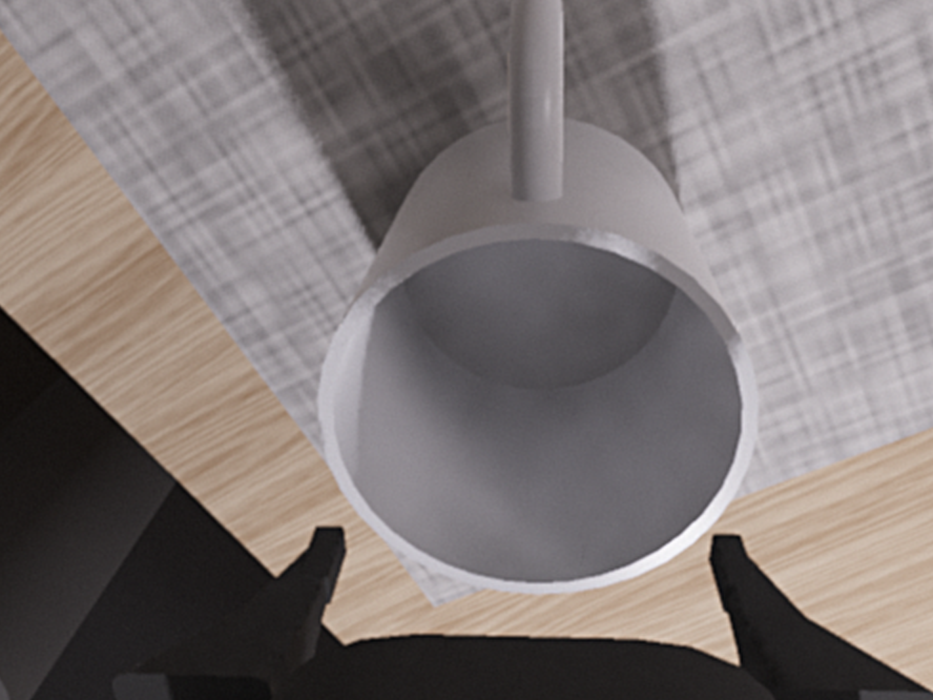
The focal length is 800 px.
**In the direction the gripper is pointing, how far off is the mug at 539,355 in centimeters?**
9.8 centimeters

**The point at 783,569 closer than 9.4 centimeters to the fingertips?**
nope

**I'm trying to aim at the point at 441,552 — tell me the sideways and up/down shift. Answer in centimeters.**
left 1.9 centimeters / down 1.7 centimeters

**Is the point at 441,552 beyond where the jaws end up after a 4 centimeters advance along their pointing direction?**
nope

